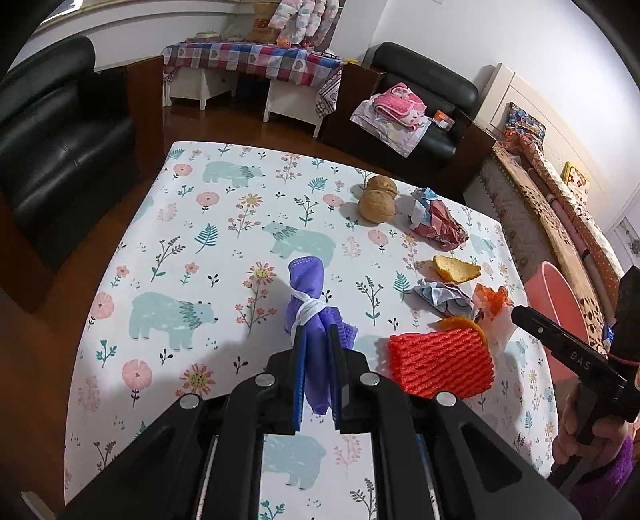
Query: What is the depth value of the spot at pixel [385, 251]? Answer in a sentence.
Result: The camera's distance to the spot at pixel [385, 251] comes out to 239 mm.
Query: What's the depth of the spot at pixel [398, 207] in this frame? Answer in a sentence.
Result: From where the picture was taken, the spot at pixel [398, 207] is about 287 mm away.
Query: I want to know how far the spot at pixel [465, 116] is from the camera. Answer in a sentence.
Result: Seen from the camera, the spot at pixel [465, 116] lies at a depth of 1043 mm.
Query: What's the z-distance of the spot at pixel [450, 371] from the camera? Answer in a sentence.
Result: Measured from the camera, the spot at pixel [450, 371] is 154 mm away.
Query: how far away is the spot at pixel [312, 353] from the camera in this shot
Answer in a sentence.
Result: The distance between the lens and the spot at pixel [312, 353] is 118 mm.
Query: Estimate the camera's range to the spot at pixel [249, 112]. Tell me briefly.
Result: The depth of the spot at pixel [249, 112] is 1438 mm.
